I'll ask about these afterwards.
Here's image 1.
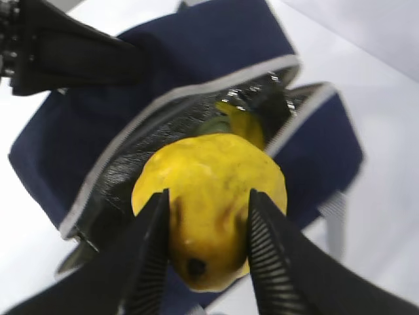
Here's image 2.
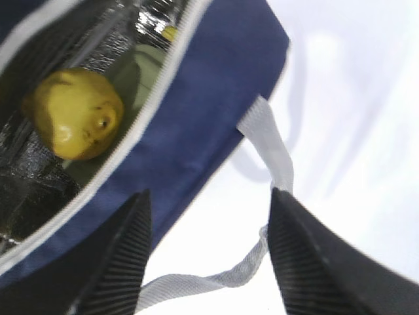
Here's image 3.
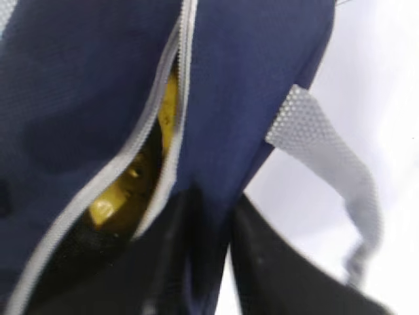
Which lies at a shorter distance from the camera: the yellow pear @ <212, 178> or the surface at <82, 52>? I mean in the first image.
The yellow pear @ <212, 178>
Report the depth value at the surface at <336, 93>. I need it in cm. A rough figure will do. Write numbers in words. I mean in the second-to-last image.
Thirty-eight centimetres
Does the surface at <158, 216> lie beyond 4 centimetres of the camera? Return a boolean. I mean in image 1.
True
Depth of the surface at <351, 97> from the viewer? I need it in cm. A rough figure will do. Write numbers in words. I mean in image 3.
Thirty-two centimetres
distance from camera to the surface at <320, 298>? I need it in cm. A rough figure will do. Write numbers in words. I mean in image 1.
Six centimetres
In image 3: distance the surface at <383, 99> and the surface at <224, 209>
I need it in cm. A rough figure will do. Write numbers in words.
Twenty-eight centimetres
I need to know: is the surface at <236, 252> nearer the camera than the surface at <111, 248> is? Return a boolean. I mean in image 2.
False
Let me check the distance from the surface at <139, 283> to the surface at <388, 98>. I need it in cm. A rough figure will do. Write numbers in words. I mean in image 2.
Thirty-six centimetres
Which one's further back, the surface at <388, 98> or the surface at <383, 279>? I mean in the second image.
The surface at <388, 98>
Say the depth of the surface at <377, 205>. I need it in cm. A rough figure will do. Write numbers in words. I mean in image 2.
Thirty-four centimetres
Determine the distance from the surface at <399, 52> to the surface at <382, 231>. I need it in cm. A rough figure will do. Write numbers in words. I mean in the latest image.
Eighteen centimetres
